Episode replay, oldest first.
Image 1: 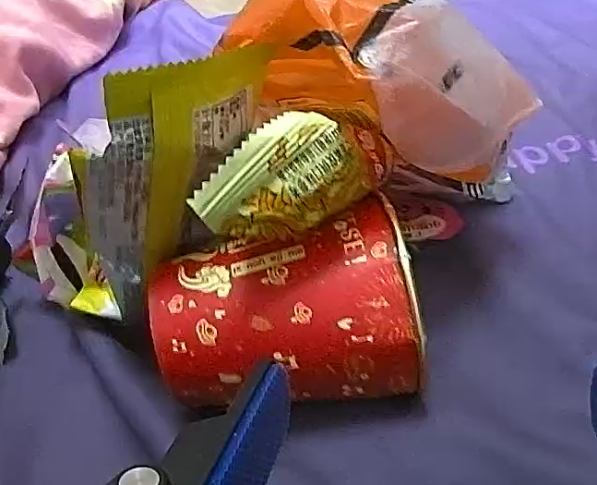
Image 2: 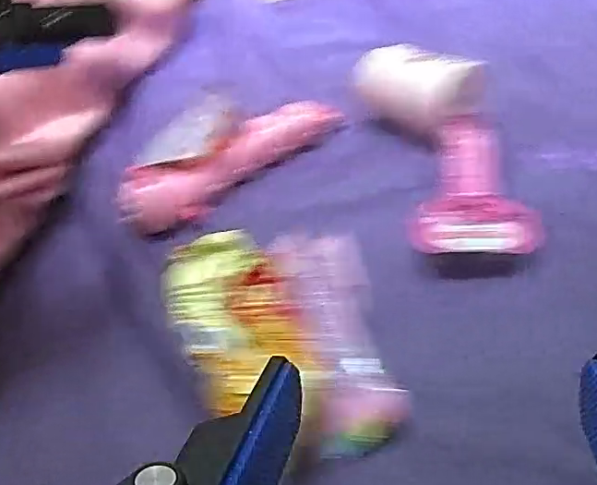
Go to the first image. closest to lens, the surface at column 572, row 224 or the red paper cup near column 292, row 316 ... red paper cup near column 292, row 316
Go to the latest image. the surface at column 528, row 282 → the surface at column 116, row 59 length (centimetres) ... 36
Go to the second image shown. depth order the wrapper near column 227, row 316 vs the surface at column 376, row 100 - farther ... surface at column 376, row 100
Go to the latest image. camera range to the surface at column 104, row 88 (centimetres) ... 42
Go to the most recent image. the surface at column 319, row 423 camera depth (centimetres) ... 20
